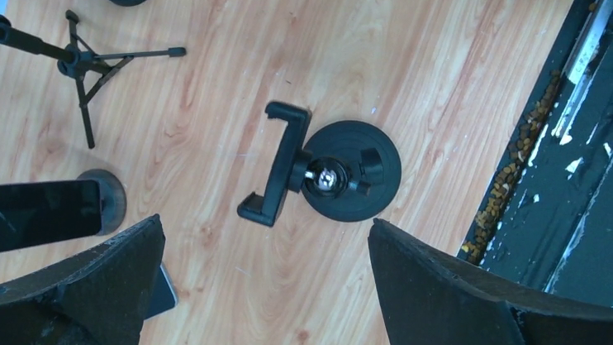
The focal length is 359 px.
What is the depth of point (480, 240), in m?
0.375
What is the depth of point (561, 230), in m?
0.348
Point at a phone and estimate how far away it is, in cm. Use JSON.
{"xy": [20, 217], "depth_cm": 37.7}
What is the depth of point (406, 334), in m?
0.110
